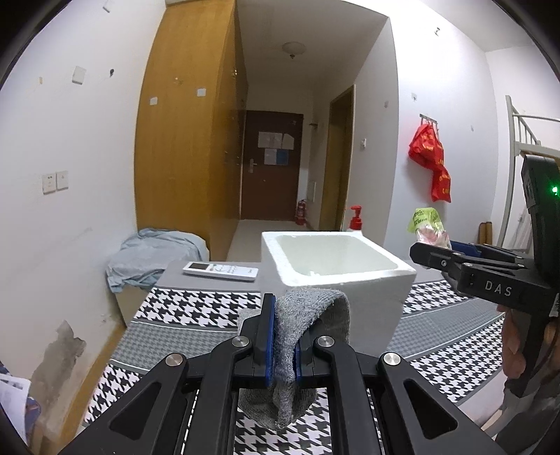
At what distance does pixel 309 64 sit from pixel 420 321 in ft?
10.616

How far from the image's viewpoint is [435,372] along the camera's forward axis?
0.243 metres

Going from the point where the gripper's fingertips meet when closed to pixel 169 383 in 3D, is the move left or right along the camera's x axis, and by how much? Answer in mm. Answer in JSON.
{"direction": "left", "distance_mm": 36}

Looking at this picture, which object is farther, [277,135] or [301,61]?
[277,135]

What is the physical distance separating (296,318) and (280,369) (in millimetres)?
25

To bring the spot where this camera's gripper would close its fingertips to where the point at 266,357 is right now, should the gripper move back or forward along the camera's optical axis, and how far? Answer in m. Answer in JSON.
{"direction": "back", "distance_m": 0.057}

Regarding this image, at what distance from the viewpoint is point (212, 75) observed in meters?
1.061

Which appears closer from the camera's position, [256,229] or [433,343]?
[433,343]

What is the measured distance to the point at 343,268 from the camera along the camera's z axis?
1.249ft

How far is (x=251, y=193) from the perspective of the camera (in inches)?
152.57

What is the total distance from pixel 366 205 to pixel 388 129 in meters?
0.695

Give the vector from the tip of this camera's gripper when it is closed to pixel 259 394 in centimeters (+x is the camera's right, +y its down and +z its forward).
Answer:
(-1.1, 3.9, -4.4)

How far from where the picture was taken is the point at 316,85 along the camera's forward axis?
3011 mm

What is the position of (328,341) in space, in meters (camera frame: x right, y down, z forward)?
(0.019, 0.039, 0.079)

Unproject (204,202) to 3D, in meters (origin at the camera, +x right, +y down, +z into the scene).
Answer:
(-0.518, -0.279, 1.375)

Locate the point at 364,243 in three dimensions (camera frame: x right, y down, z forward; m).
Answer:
(0.137, -0.001, 0.337)

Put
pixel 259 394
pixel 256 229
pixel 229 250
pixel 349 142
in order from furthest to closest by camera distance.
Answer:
1. pixel 256 229
2. pixel 229 250
3. pixel 349 142
4. pixel 259 394

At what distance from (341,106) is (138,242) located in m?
2.686

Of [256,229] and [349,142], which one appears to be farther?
[256,229]

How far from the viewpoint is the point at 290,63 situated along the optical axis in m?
2.238

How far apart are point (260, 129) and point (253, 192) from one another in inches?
46.95

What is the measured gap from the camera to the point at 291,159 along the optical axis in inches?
146.83

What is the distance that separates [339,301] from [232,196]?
2.805 metres

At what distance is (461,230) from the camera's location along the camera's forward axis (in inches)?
60.99

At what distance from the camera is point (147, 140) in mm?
1161

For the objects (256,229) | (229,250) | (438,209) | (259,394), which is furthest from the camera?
(256,229)

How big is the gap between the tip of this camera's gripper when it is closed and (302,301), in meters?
0.029
